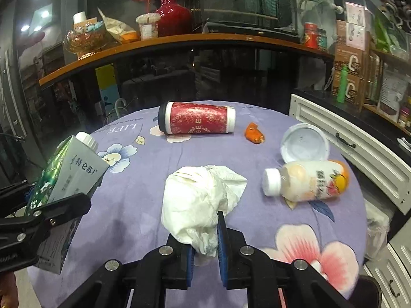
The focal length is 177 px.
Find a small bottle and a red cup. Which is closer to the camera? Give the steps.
Small bottle: pixel (305, 182), depth ≈ 21.1 cm
Red cup: pixel (197, 119), depth ≈ 39.3 cm
Depths: 21.1 < 39.3
Closer to the camera: small bottle
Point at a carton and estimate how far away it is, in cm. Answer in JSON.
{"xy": [70, 173], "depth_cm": 10.9}
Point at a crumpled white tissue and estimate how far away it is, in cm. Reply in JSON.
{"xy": [199, 199], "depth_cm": 10.5}
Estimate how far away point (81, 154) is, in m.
0.12
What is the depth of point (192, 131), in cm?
41.9
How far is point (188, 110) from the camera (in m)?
0.39
